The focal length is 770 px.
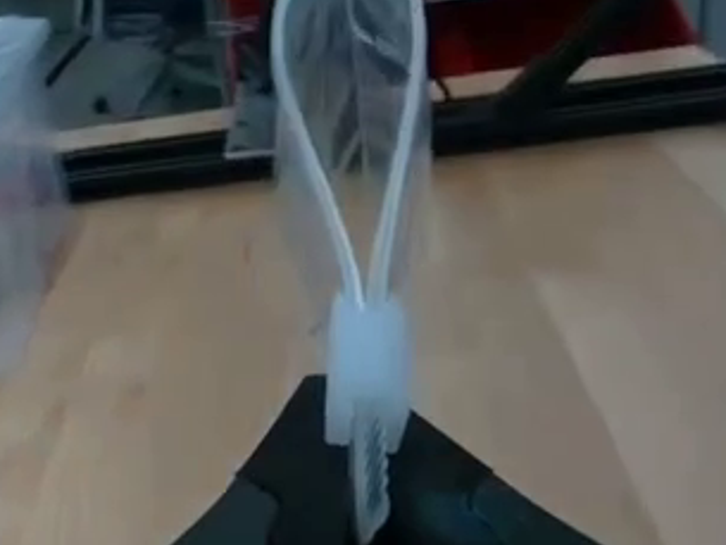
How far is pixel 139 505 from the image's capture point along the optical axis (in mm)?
334

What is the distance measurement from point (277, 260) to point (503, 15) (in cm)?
162.3

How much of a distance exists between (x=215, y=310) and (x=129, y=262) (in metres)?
0.098

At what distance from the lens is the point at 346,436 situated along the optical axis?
0.084m

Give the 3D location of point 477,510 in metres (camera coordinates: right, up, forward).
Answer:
(0.010, -0.021, 0.068)

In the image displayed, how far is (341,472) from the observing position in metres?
0.076

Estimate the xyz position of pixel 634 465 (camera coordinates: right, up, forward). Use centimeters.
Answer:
(11.1, -8.0, 33.5)

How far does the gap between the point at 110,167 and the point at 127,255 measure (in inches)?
4.89

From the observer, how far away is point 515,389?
0.381 metres

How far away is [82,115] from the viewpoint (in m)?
3.112

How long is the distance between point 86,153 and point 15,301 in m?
0.243

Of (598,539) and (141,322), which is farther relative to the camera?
(141,322)

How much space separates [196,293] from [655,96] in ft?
1.306

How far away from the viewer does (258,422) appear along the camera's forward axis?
0.375m

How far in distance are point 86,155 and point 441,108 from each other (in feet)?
0.999

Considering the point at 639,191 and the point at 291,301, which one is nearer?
the point at 291,301

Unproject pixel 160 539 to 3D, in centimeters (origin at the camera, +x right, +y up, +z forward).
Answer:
(-8.6, -11.3, 31.7)

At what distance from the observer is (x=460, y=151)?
620 millimetres

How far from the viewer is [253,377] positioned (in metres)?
0.406

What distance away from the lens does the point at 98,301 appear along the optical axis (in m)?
0.483

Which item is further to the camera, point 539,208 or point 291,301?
point 539,208

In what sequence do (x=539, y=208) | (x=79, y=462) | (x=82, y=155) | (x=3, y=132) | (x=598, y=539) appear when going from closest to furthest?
(x=598, y=539) < (x=79, y=462) < (x=3, y=132) < (x=539, y=208) < (x=82, y=155)

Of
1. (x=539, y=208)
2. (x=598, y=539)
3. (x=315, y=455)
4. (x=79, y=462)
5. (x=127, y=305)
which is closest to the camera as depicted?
(x=315, y=455)
